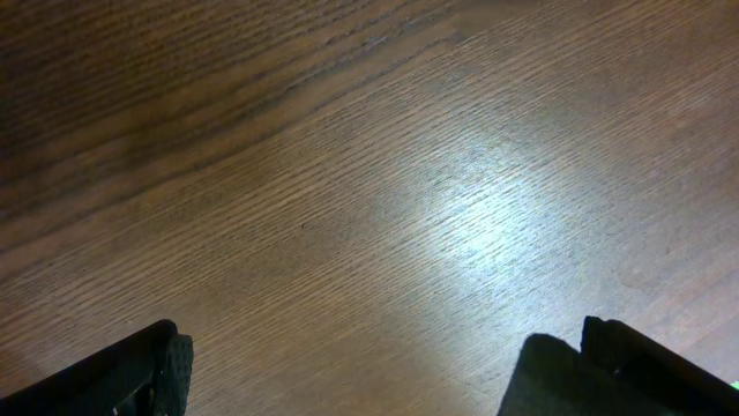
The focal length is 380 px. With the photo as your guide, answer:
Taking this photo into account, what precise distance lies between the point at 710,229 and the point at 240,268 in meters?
0.30

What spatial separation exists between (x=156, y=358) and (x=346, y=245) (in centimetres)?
10.4

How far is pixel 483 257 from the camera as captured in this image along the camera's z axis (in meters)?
0.20

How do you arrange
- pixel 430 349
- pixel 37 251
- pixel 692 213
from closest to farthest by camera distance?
1. pixel 37 251
2. pixel 430 349
3. pixel 692 213

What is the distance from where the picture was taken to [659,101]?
0.20 m

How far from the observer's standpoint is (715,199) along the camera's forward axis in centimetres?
24.0

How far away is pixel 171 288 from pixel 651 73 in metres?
0.25

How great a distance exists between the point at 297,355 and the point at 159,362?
0.12 metres

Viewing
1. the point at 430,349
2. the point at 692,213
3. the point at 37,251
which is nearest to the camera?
the point at 37,251

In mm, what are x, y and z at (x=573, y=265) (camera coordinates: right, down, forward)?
(123, 35, 221)

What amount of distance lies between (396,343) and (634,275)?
6.52 inches

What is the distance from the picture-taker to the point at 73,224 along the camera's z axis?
137 mm

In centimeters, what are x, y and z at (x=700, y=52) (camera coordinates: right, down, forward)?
(17.8, -8.2, 19.8)

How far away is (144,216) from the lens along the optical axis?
0.470 ft

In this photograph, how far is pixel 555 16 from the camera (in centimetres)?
16.7

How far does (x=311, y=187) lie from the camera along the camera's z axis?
0.521 ft

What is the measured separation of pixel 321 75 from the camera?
146mm

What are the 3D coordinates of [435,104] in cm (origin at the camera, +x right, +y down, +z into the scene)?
(3.0, -4.5, 16.3)

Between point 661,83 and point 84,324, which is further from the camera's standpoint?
point 661,83

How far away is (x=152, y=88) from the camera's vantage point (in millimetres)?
130

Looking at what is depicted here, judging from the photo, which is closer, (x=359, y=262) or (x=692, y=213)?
(x=359, y=262)

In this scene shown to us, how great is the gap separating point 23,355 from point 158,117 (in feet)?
0.36

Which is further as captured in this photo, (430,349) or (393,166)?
(430,349)
